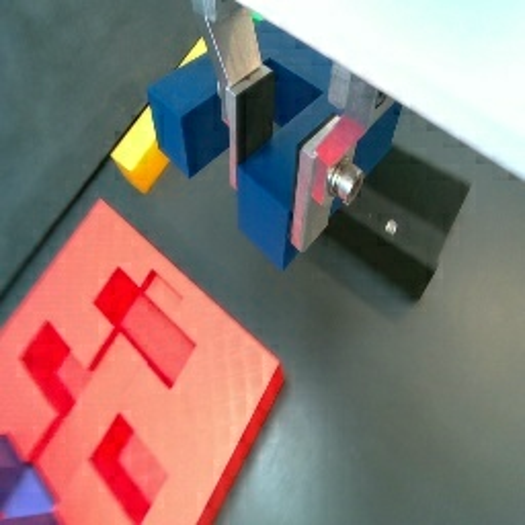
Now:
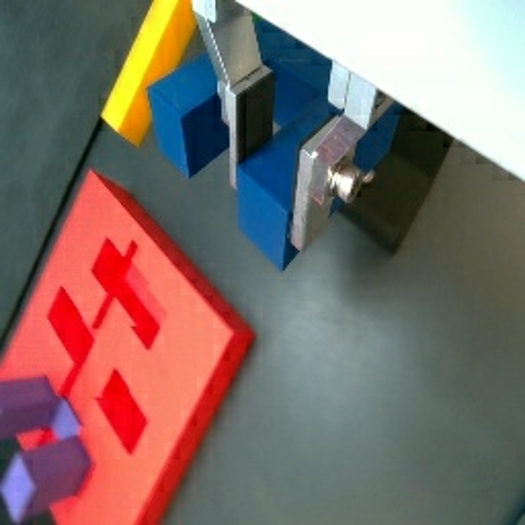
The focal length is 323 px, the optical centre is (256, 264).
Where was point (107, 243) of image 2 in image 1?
[117, 272]
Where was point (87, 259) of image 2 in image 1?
[87, 290]
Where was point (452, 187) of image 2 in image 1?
[458, 244]
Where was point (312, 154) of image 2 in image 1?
moved
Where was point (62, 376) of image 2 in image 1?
[36, 432]
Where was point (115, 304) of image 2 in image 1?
[124, 339]
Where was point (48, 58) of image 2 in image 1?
[57, 94]
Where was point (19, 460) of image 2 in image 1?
out of view
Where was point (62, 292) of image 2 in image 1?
[48, 327]
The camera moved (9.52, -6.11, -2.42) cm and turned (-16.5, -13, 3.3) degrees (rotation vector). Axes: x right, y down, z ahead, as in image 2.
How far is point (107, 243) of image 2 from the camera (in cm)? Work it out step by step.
Match in image 1: (117, 272)
Lens distortion: small
Corrected for the turn = (117, 272) rotated by (16.5, 13, -3.3) degrees = (193, 185)
Parallax in x = 193 - 107 = 86 px
Pixels from centre = 193 - 256 = -63 px
Depth = (focal length · move right - pixels from centre · move ahead) / parallax = (323 · 9.52 - (-63) · (-2.42)) / 86 = (3074.96 - 152.46) / 86 = 2922.5 / 86 = 34.0 cm
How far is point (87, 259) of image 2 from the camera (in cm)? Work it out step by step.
Match in image 1: (87, 290)
Lens distortion: small, but non-square pixels can throw off triangulation
Depth by eye ≈ 34.7 cm
